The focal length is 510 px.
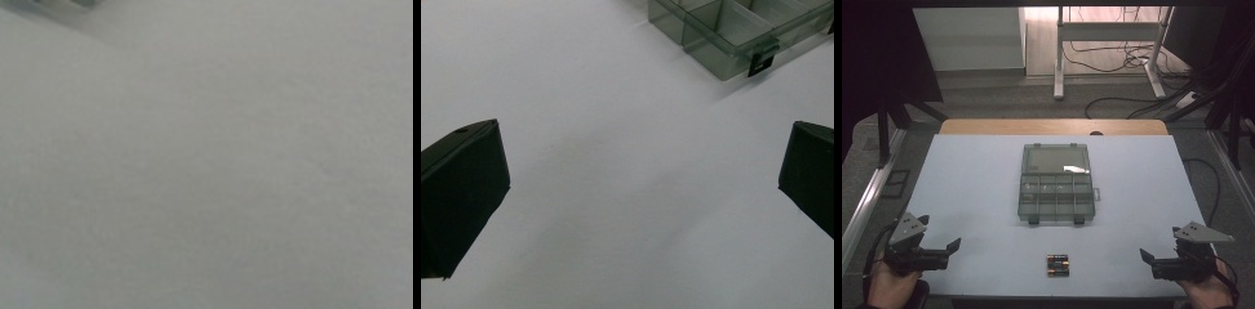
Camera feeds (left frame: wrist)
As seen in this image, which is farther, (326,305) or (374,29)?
(374,29)

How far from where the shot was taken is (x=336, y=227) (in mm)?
195

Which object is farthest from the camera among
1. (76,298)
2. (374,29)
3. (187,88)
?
(374,29)

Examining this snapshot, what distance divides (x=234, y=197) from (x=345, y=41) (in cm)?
9.9

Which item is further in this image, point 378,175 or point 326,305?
point 378,175

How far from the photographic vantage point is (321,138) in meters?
0.22

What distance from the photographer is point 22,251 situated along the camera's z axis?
18.6cm

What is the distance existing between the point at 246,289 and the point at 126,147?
7.4 cm

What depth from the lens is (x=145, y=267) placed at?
0.18 metres

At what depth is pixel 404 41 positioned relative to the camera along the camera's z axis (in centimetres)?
24.6

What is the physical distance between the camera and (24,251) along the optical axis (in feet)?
0.61

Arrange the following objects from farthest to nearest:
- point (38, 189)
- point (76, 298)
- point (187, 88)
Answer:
point (187, 88)
point (38, 189)
point (76, 298)

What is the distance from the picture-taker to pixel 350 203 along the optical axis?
0.20m

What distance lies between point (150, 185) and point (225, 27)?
91mm

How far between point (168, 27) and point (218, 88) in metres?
0.04

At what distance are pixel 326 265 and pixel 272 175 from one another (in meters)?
0.04

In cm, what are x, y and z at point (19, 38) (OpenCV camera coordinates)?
(-8.9, -5.5, 23.8)

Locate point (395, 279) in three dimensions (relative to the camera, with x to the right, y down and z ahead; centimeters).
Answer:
(6.7, 4.4, 18.6)

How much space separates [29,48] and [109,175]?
80 mm

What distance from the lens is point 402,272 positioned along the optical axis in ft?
0.62

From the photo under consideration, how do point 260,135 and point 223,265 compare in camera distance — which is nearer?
point 223,265

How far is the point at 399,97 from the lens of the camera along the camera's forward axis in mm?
228

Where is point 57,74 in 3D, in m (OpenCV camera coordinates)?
(-0.067, -0.036, 0.228)
